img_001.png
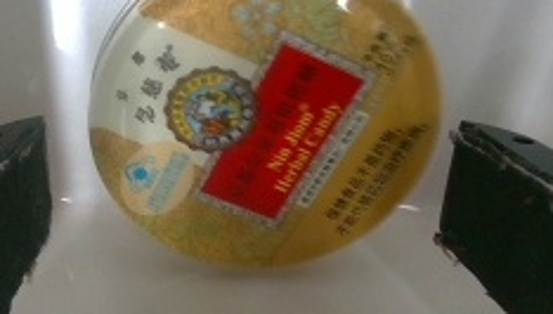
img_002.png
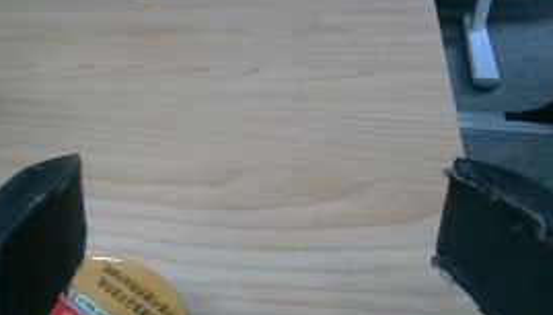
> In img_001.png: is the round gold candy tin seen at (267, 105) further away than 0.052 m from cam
yep
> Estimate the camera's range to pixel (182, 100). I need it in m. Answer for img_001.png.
0.095 m
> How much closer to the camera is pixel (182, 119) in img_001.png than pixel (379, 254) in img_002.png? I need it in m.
0.068 m
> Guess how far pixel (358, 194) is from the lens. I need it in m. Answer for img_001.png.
0.112 m
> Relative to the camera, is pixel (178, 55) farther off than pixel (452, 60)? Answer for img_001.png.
nope
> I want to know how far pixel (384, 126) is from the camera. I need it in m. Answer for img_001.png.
0.104 m
